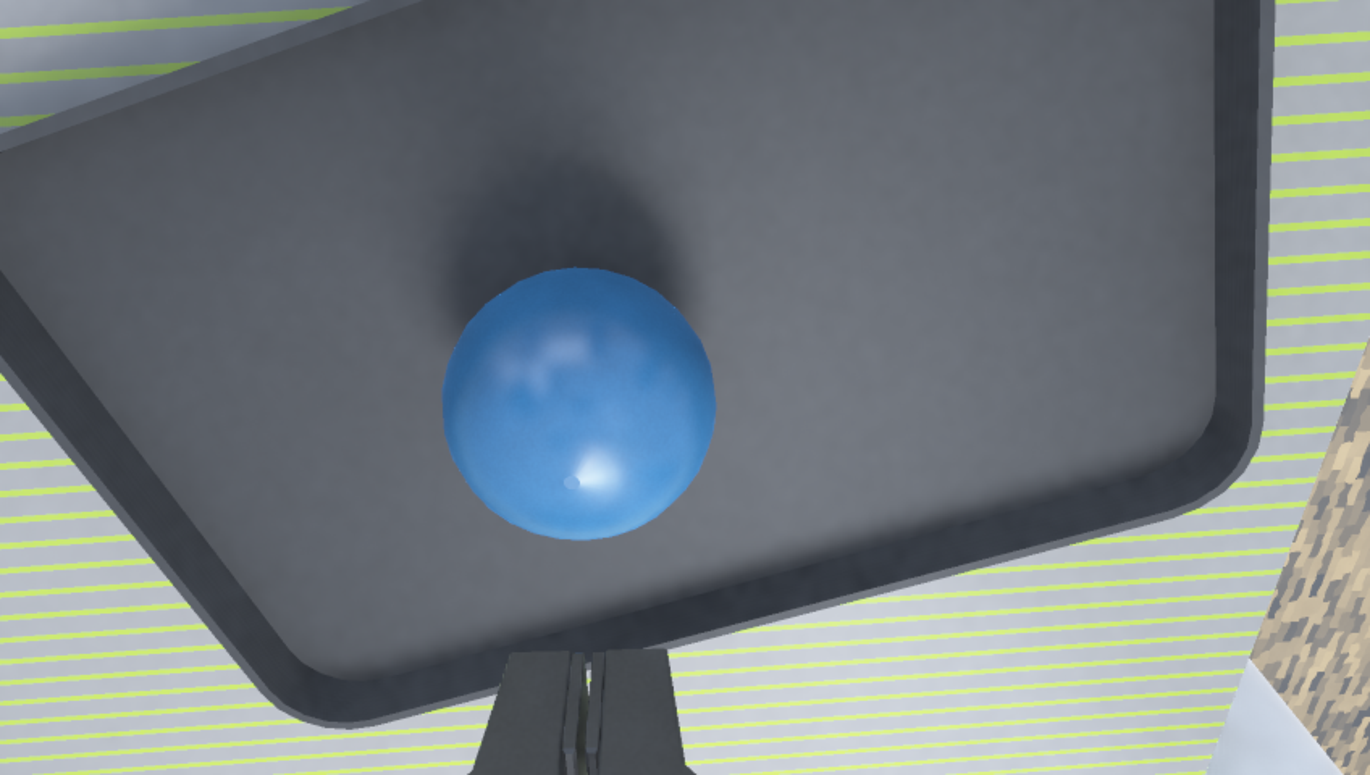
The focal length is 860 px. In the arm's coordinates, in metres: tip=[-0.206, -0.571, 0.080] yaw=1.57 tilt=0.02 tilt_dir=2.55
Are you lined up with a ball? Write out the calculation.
Ball: at (579, 404)
Going straight down, the gripper lands at: (607, 439)
Offset right in the image ≈ -0.006 m
Offset up in the image ≈ 0.008 m
Image right, in the arm's axes = (cos(yaw), sin(yaw)) = (cos(1.57), sin(1.57)) = (0.001, 1.000)
Image up, in the arm's axes = (-sin(yaw), cos(yaw)) = (-1.000, 0.001)
Move = offset right * image right + offset up * image up = -0.006 * (0.001, 1.000) + 0.008 * (-1.000, 0.001) = (-0.008, -0.006) m
Goal = tip + move = (-0.206, -0.571) + (-0.008, -0.006) = (-0.214, -0.577) m
Length of the move = sqrt((-0.008)^2 + (-0.006)^2) = 0.010 m
Lined up (within 0.02 m)? 0.010 < 0.02, so yes
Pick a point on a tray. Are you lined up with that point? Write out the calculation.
Tray: at (781, 171)
Going straight down, the gripper lands at: (607, 439)
Offset right in the image ≈ 0.044 m
Offset up in the image ≈ 0.039 m
Image right, in the arm's axes = (cos(yaw), sin(yaw)) = (cos(1.57), sin(1.57)) = (0.001, 1.000)
Image up, in the arm's axes = (-sin(yaw), cos(yaw)) = (-1.000, 0.001)
Move = offset right * image right + offset up * image up = 0.044 * (0.001, 1.000) + 0.039 * (-1.000, 0.001) = (-0.039, 0.044) m
Goal = tip + move = (-0.206, -0.571) + (-0.039, 0.044) = (-0.245, -0.527) m
Length of the move = sqrt((-0.039)^2 + 0.044^2) = 0.059 m
Lined up (within 0.02 m)? 0.059 >= 0.02, so no
